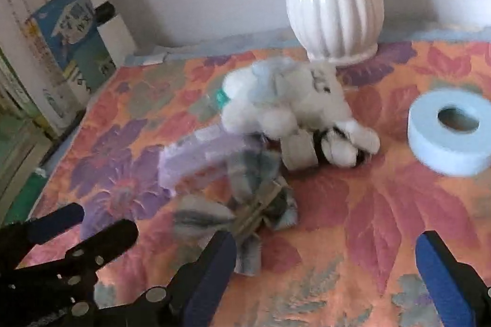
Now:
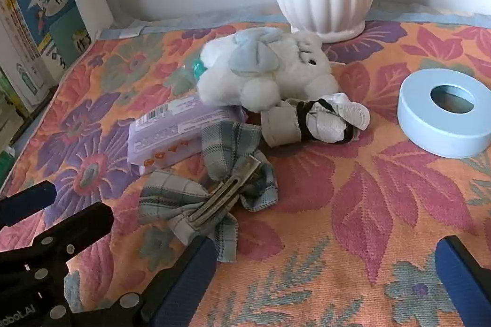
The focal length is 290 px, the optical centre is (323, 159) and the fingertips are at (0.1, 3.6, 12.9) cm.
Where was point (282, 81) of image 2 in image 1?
[298, 111]
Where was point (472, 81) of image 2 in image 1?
[479, 99]
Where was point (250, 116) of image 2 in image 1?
[271, 143]
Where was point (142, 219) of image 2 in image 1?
[174, 238]
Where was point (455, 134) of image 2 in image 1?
[462, 153]
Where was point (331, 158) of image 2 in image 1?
[346, 180]
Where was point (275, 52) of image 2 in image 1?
[291, 84]
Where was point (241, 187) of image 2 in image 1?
[264, 208]
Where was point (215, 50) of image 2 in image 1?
[236, 82]
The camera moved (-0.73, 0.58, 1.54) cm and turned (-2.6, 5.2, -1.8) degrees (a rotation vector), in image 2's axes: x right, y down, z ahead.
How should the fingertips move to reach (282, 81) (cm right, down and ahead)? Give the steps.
In image 1: (298, 111)
Lens distortion: too large to triangulate
Estimated depth: about 17.2 cm
Right of the camera: about -2.6 cm
Down from the camera: about -4.8 cm
Offset = (right, down, depth) - fingertips = (-2.6, -4.8, 17.2) - (0.1, 3.6, 12.9) = (-2.7, -8.4, 4.3) cm
Is that point where the fingertips would close? no
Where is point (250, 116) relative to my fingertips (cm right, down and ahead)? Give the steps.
In image 1: (271, 143)
Lens distortion: too large to triangulate
Estimated depth: about 17.7 cm
Right of the camera: about -4.6 cm
Down from the camera: about -2.7 cm
Offset = (right, down, depth) - fingertips = (-4.6, -2.7, 17.7) - (0.1, 3.6, 12.9) = (-4.7, -6.3, 4.8) cm
Is that point where the fingertips would close? no
